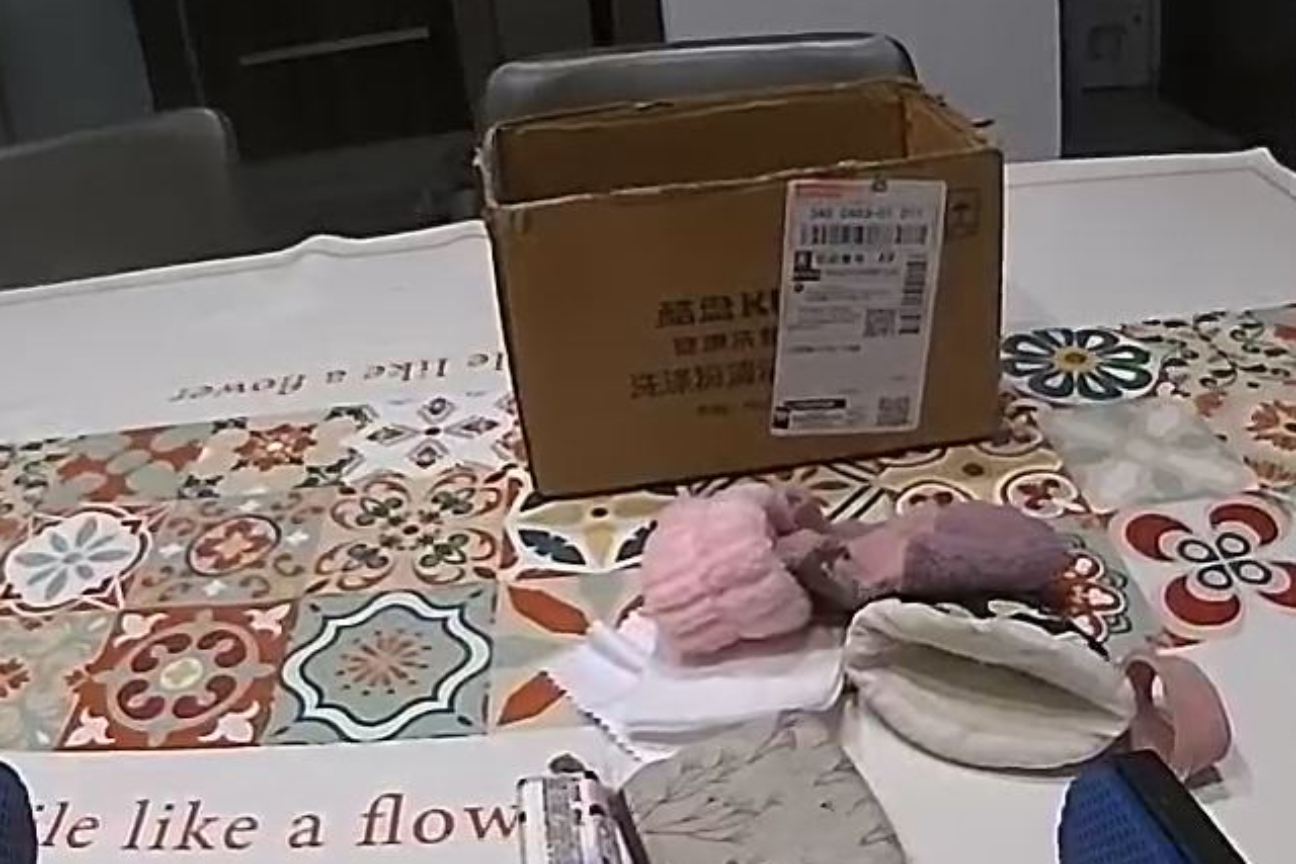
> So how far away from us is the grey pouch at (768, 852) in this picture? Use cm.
Looks like 36.9 cm.
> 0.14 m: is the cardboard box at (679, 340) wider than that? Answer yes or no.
Yes.
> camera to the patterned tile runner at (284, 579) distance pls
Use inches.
Roughly 22.4 in.
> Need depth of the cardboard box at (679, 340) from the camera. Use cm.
The camera is 55.8 cm from the cardboard box at (679, 340).
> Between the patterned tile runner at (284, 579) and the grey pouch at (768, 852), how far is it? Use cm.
Looks like 28.3 cm.
